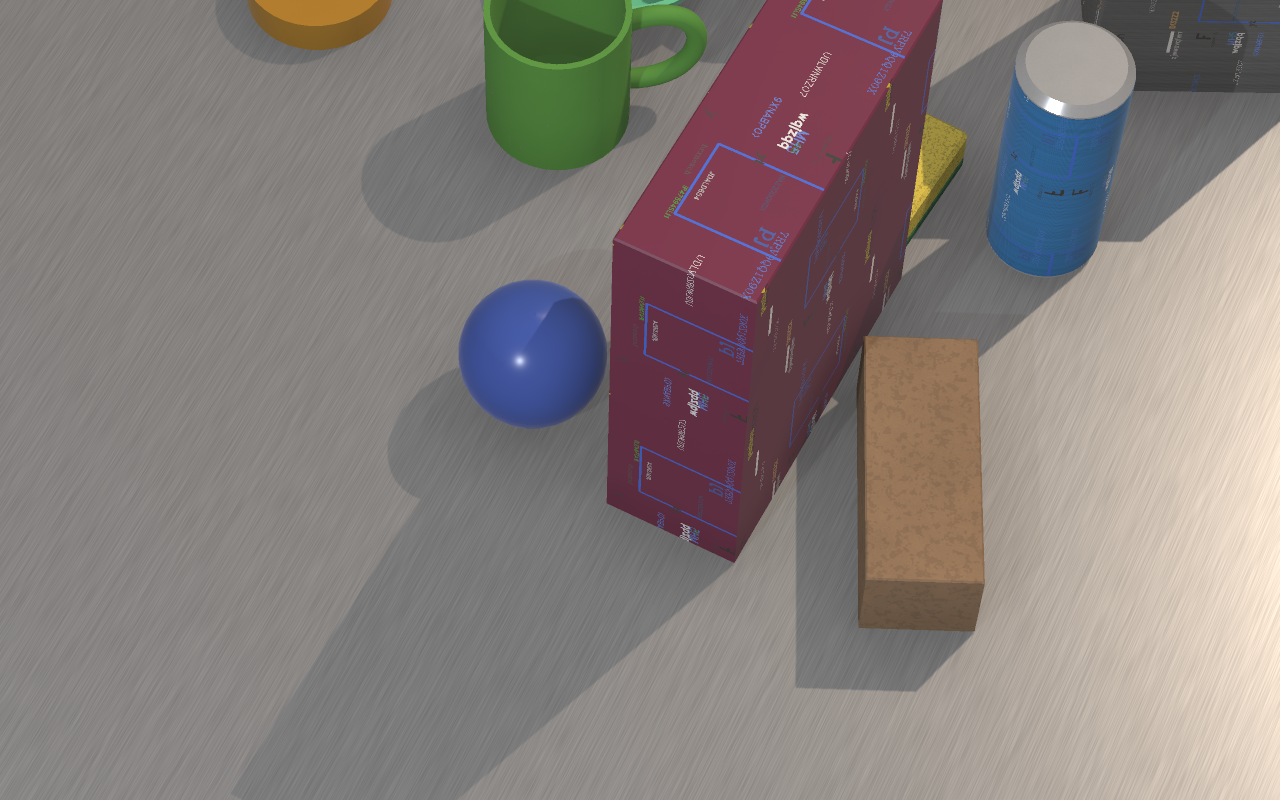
Input: Who's farther from the camera here, the box at (x=763, y=260) or the mug at (x=576, y=94)?
A) the mug
B) the box
Output: A
Input: How far away does the ball at (x=532, y=354) sit from the point where this was shot?
A) 1.55 meters
B) 1.01 meters
Output: A
Input: How far is the mug at (x=576, y=94) located from the ball at (x=532, y=354)?
A) 0.22 meters
B) 0.14 meters
C) 0.33 meters
D) 0.51 meters
Output: B
Input: does pixel (x=704, y=407) exceed 3 meters in distance from the camera
A) Yes
B) No
Output: B
Input: Less than 2.5 meters between the lens and pixel (x=583, y=395)?
A) No
B) Yes
Output: B
Input: Looking at this photo, what's the depth of pixel (x=1041, y=409)?
A) 1.62 meters
B) 5.31 meters
C) 2.93 meters
D) 9.61 meters
Output: A
